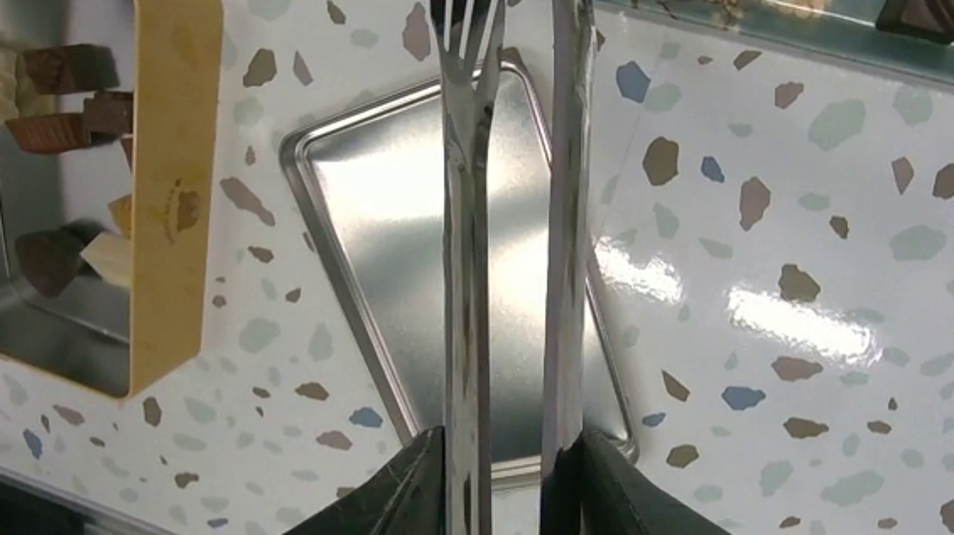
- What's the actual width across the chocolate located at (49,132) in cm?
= 1.7
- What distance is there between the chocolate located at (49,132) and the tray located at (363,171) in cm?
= 14.2
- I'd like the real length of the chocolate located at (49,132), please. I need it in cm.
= 3.1
